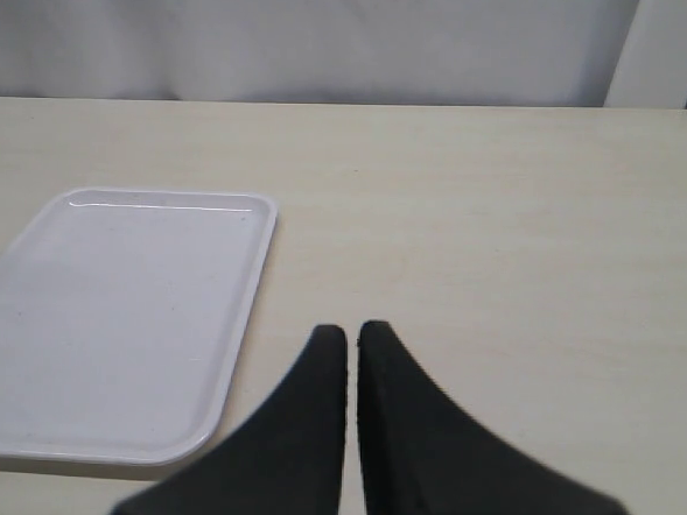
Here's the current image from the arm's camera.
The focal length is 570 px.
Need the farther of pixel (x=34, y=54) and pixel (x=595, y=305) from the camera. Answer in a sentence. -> Pixel (x=34, y=54) is deeper.
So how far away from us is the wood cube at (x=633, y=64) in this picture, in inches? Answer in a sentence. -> This image doesn't seem to have a wood cube in it.
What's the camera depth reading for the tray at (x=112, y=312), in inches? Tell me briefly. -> About 15.3 inches.
